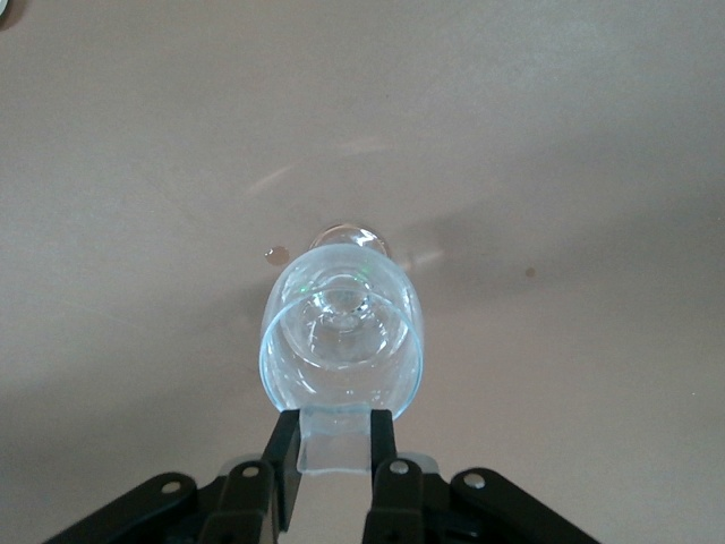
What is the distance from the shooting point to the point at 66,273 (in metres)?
0.360

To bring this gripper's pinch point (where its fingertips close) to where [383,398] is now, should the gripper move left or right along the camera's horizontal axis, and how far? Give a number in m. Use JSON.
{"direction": "right", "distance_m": 0.020}

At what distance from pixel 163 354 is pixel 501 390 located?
0.976 ft

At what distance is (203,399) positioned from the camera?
1.267 feet

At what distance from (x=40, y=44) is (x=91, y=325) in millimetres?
220

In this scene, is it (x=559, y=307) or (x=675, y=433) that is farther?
(x=675, y=433)

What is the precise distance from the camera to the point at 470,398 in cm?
39.1

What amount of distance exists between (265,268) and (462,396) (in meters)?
0.206

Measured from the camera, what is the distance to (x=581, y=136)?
1.128 feet

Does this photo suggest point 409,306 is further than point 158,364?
No

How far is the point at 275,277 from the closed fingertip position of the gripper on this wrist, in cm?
21.7

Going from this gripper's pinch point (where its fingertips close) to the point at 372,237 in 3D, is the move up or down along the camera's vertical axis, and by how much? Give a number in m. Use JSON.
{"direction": "up", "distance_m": 0.089}

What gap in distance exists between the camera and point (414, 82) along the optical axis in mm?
334

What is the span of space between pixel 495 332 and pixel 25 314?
0.401m

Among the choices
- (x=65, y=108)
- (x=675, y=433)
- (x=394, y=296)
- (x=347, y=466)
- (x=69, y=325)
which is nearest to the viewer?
(x=347, y=466)

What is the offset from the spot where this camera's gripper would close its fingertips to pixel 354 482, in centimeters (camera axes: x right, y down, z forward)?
(0.0, 13.5, 24.4)

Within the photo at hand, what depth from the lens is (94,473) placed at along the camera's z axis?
40.1cm

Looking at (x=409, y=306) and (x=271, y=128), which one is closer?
(x=409, y=306)

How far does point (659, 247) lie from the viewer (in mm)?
363

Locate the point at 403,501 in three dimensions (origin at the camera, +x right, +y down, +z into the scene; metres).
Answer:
(0.009, 0.052, 0.100)

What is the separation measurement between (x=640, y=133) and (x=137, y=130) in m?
0.395

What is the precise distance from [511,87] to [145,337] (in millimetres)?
362

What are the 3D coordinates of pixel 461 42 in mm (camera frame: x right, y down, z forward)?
(73, -174, 328)

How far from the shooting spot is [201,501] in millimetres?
111

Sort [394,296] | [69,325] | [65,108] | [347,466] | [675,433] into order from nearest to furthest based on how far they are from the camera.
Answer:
[347,466] → [394,296] → [65,108] → [69,325] → [675,433]

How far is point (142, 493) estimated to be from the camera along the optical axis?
4.17 inches

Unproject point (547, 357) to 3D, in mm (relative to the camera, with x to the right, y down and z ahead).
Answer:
(160, 73, 383)
